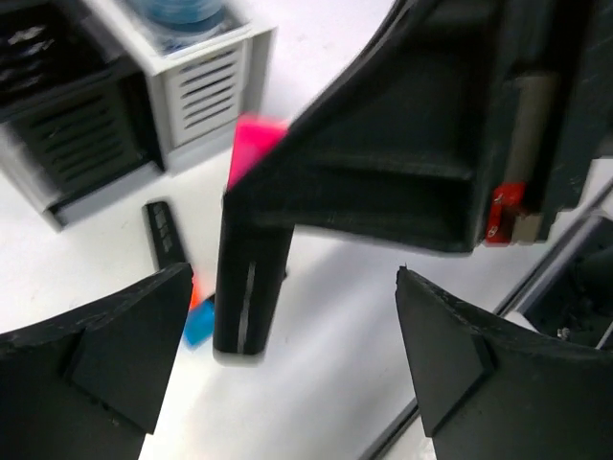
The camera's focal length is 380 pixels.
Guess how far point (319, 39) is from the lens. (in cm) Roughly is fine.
50
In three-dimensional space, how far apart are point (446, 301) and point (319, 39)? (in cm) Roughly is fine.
48
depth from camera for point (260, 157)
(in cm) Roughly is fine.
12
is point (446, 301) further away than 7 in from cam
no
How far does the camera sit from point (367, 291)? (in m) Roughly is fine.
0.36
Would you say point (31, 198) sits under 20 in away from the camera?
yes
